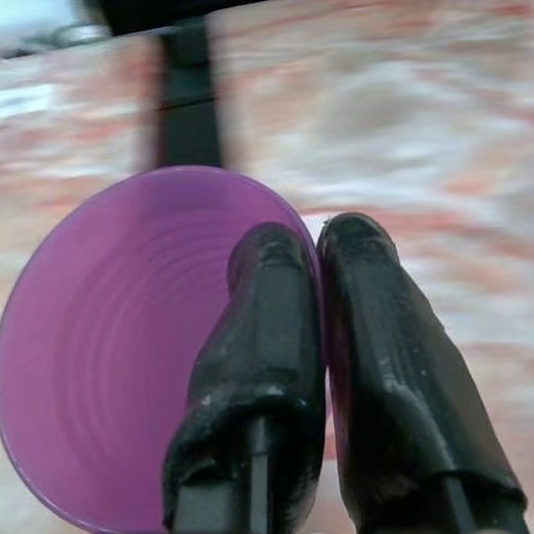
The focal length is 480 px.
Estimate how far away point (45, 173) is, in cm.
41.1
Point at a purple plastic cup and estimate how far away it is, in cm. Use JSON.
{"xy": [116, 301], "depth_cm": 12.1}
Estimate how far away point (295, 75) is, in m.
0.48
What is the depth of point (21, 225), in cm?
35.4
